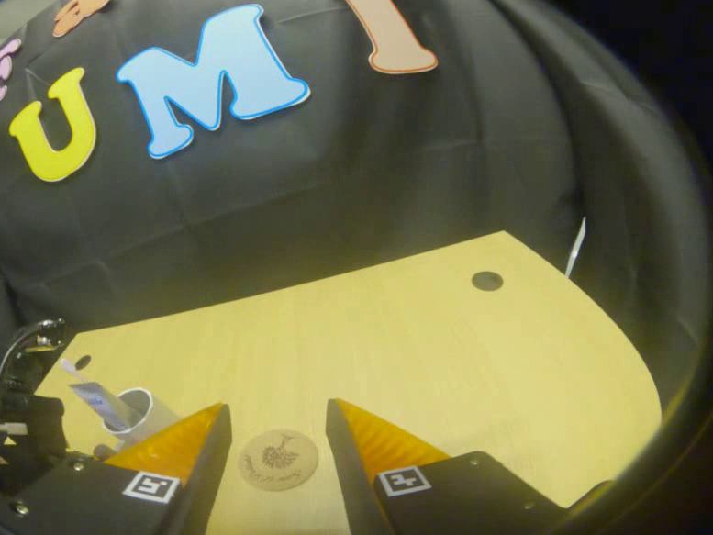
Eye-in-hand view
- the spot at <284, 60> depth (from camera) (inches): 15.2
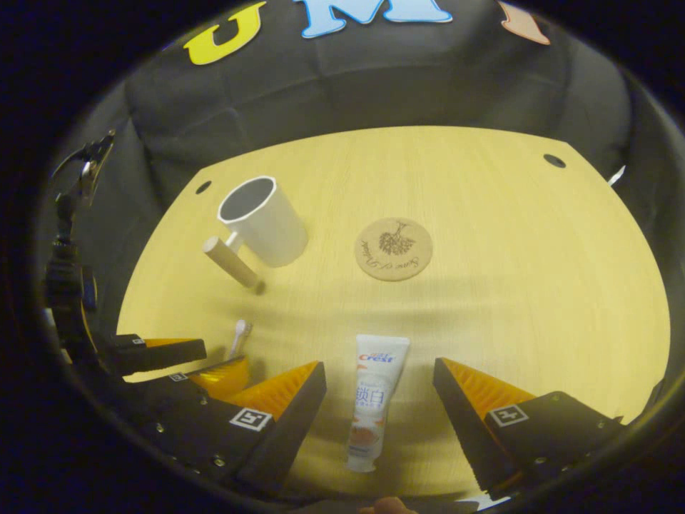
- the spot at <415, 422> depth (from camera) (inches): 5.4
